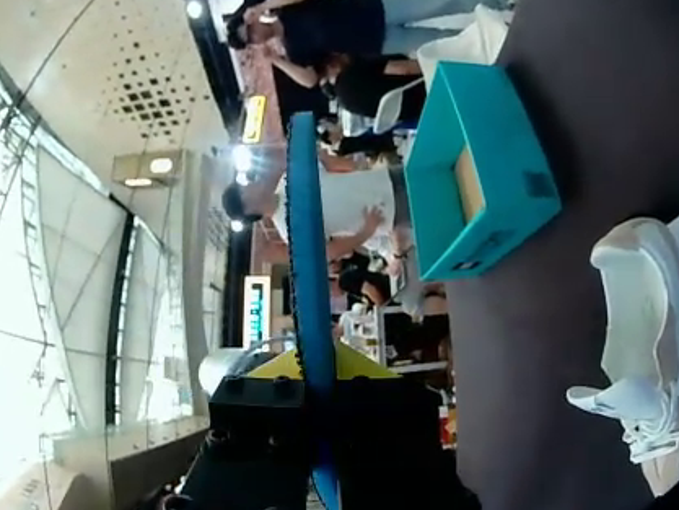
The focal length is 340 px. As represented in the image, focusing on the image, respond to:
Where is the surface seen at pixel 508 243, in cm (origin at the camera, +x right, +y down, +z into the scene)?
(29.8, -1.4, 55.2)

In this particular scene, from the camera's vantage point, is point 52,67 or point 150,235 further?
point 150,235

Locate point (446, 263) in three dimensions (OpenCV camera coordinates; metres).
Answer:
(0.205, 0.018, 0.635)

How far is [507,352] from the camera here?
0.615m

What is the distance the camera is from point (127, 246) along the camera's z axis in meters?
5.427

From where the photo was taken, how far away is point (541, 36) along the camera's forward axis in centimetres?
38.6

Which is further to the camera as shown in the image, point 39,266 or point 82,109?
point 82,109

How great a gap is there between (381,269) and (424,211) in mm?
2364

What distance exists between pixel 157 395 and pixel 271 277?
136.86 inches

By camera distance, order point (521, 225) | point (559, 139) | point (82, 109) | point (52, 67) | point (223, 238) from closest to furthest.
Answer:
point (559, 139) → point (521, 225) → point (52, 67) → point (82, 109) → point (223, 238)

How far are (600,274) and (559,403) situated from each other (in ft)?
0.718

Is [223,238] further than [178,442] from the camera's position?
Yes

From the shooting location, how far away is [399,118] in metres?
2.031

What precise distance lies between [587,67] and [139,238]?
670.8 cm

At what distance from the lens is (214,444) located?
0.073 meters

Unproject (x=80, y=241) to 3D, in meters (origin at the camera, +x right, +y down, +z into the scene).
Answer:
(-4.120, -0.087, 4.350)

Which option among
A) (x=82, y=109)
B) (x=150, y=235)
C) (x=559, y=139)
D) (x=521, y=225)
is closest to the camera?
(x=559, y=139)

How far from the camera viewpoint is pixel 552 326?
0.464 metres

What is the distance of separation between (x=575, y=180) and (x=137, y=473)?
21.383ft

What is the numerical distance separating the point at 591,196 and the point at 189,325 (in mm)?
6968

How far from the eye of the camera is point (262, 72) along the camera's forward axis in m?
6.160

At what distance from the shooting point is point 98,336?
4.492 m

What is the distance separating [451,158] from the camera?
80.7cm
